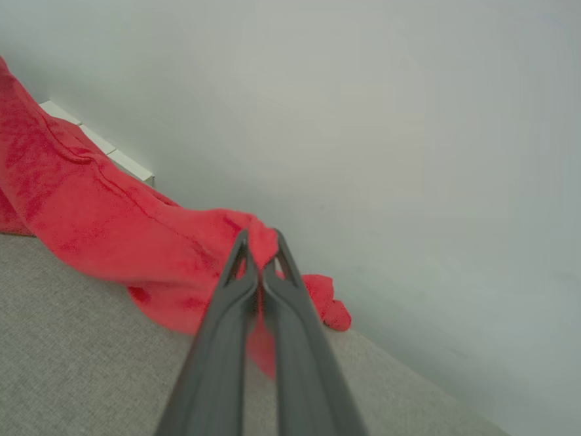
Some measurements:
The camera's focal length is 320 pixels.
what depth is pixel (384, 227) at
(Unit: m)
Close to 0.371 m.
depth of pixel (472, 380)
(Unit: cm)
About 44.4 cm.
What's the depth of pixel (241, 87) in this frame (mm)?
About 348 mm from the camera.
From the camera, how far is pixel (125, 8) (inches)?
The depth is 13.9 in.
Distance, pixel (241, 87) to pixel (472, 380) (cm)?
The distance is about 47.5 cm.
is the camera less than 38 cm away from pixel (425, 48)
Yes.
